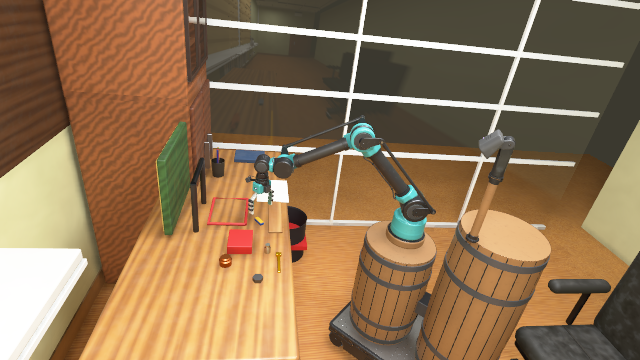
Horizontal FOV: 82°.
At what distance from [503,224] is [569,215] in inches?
113.88

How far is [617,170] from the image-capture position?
10.924ft

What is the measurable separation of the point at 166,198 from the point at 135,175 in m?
0.551

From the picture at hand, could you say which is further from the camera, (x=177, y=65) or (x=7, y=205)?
(x=177, y=65)

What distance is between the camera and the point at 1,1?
4.456 feet

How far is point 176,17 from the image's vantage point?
167.8 cm

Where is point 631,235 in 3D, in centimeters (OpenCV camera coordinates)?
(268.4, 47.8, 318.2)

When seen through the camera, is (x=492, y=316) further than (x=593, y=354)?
No

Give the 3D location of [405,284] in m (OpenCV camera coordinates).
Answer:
(0.415, 0.507, 1.792)

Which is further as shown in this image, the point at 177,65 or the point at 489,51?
the point at 489,51

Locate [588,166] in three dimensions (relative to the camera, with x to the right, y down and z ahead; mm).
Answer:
(3753, -189, 5163)

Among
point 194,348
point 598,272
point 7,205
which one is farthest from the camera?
point 598,272

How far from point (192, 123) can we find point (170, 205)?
511 mm

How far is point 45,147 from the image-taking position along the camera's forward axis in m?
1.690

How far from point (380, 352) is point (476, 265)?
2.675ft

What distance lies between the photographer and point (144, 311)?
4.397 ft

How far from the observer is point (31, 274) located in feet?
4.110

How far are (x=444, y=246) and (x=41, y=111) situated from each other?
287.4 centimetres

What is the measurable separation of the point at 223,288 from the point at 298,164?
2.048ft

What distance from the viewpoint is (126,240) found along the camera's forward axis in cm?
222.5

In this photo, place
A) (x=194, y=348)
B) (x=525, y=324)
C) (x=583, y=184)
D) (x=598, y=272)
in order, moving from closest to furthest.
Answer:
(x=194, y=348) < (x=525, y=324) < (x=598, y=272) < (x=583, y=184)

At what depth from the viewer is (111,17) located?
64.84 inches

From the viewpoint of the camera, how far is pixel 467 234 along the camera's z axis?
4.931 feet
